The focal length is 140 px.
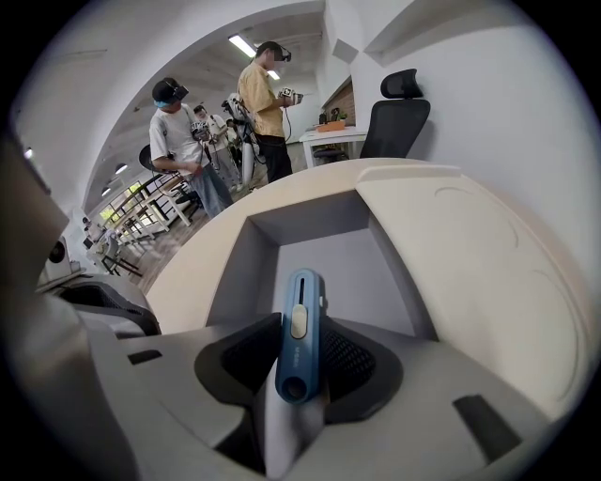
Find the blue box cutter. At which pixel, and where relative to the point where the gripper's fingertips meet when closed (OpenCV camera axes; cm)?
(299, 339), offset (0.5, 1.8, -1.6)

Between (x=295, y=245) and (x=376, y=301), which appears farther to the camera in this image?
(x=295, y=245)

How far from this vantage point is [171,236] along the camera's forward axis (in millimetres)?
1926

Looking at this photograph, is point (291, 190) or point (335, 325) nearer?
point (335, 325)

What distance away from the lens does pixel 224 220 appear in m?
0.29

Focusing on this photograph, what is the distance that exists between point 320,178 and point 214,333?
36.7cm

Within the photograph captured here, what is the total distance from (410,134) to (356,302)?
930 millimetres

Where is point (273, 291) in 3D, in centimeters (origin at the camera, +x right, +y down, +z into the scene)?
(-2.8, 5.0, 13.6)

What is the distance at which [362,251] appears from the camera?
0.463ft

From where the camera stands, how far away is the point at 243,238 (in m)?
0.13

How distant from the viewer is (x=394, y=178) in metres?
0.12

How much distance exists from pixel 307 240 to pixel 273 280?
0.201 feet

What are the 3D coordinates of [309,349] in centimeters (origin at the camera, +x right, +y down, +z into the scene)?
(0.6, 7.6, 8.5)

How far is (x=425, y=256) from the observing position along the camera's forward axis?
0.06 meters

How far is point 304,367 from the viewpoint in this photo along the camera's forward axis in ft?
0.26

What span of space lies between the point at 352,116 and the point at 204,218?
123.07 inches

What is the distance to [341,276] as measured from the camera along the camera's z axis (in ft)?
0.42

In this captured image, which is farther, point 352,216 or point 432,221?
point 352,216
